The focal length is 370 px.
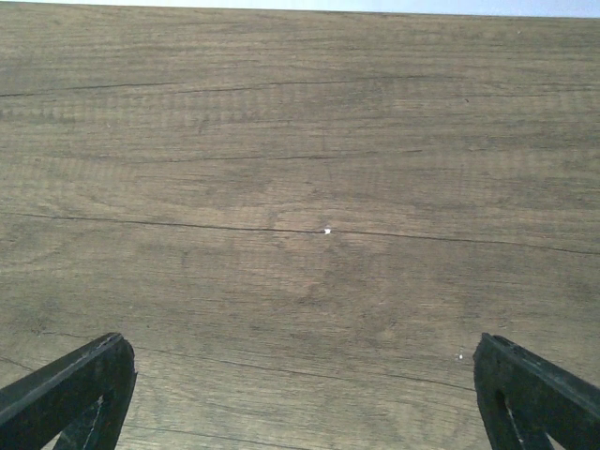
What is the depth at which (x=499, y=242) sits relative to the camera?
221 millimetres

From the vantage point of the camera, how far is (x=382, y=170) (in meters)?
0.236

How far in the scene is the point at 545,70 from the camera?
0.812 ft

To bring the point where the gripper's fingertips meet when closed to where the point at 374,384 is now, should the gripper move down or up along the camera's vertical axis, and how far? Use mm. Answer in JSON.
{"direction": "down", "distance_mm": 56}

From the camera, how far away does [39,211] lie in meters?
0.240

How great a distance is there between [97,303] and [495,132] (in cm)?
27.6

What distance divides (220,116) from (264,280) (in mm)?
117

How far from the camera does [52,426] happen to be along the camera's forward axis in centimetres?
6.5

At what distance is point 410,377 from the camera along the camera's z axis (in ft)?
0.673

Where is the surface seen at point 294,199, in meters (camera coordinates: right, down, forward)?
(-0.002, -0.016, 0.234)

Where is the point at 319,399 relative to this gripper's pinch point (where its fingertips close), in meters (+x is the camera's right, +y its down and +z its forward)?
(0.010, 0.064, 0.109)

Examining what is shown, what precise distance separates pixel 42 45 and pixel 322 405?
1.056ft

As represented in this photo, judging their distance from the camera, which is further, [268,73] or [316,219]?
[268,73]

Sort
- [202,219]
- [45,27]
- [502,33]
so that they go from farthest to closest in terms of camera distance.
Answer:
1. [45,27]
2. [502,33]
3. [202,219]

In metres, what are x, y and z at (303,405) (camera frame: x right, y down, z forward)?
(0.003, 0.101, 0.204)

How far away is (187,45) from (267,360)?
0.227m

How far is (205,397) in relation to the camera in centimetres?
20.8

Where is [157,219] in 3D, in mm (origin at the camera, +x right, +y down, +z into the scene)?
(-91, -3, 235)

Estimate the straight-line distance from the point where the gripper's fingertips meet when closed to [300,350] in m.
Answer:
0.122

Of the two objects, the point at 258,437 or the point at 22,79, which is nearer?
the point at 258,437

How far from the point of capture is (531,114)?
24.0cm

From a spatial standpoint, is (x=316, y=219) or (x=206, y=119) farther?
(x=206, y=119)

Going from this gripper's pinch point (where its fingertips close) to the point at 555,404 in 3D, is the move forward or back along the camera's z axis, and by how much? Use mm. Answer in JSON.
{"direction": "back", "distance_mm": 30}

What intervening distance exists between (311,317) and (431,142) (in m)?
0.137

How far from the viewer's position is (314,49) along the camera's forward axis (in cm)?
26.1

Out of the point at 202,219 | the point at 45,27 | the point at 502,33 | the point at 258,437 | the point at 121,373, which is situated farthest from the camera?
the point at 45,27

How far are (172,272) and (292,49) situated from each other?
17.6 centimetres
